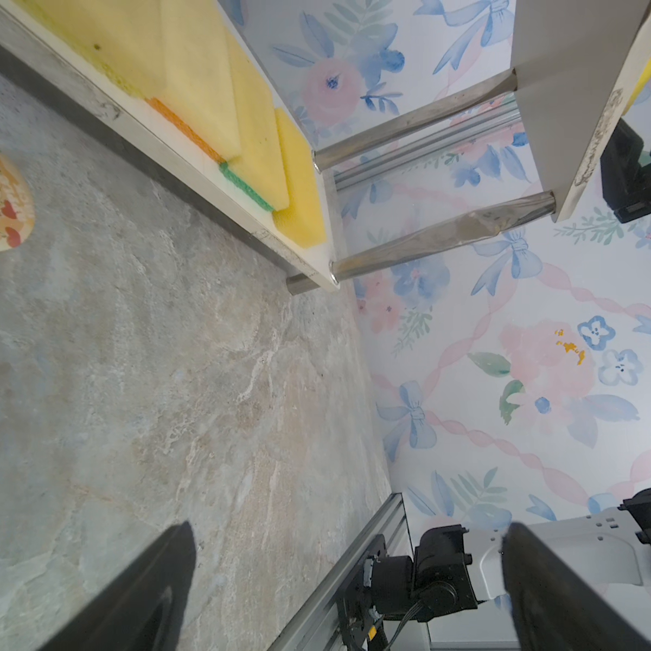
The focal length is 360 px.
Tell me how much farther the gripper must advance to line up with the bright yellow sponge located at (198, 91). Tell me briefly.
Looks like 20.7 centimeters.
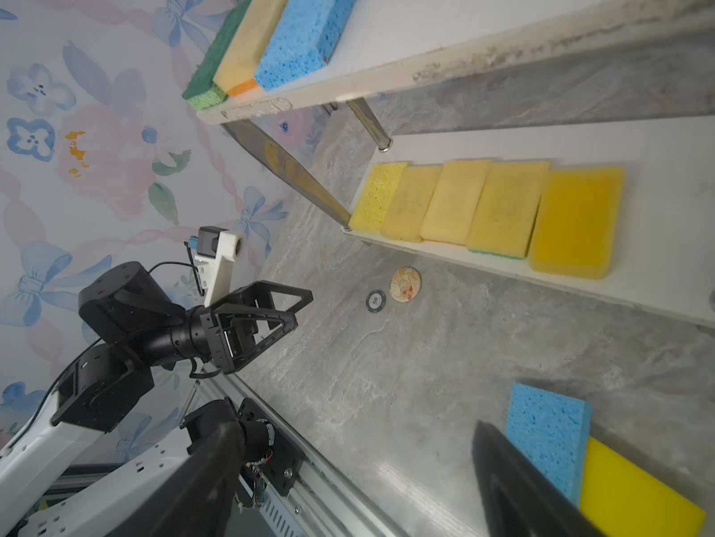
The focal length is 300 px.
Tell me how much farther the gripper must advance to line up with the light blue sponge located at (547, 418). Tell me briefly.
Looks like 15.2 centimeters.
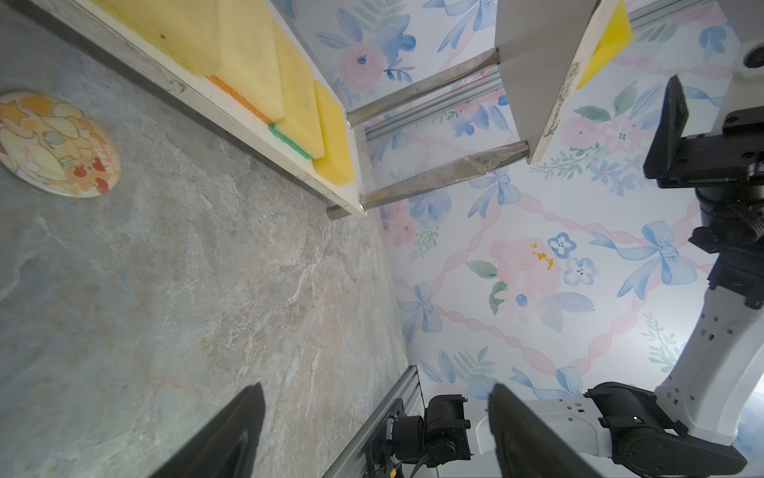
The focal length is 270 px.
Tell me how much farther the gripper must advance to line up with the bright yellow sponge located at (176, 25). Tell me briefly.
Looks like 13.8 centimeters.
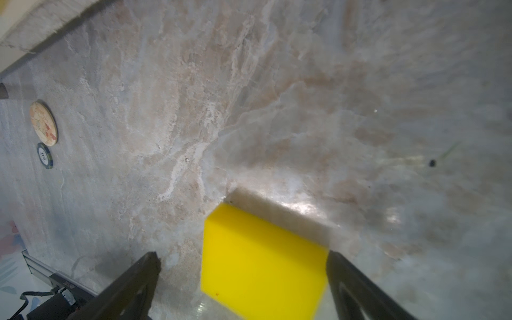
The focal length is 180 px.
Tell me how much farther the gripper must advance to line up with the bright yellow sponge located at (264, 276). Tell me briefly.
Looks like 1.1 centimeters.
